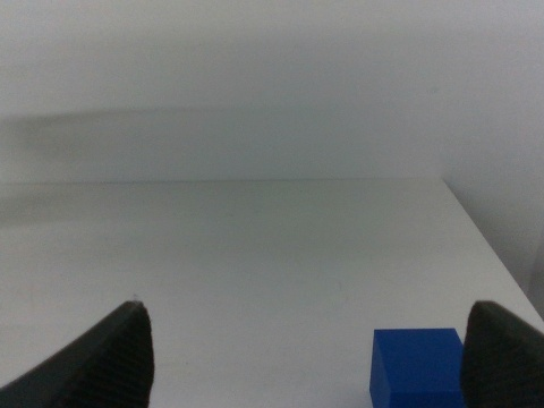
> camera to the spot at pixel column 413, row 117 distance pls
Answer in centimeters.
62.5 centimeters
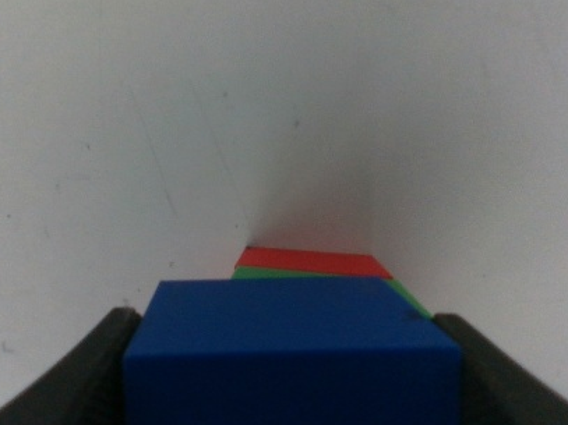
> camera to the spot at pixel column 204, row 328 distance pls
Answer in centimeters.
11.7 centimeters
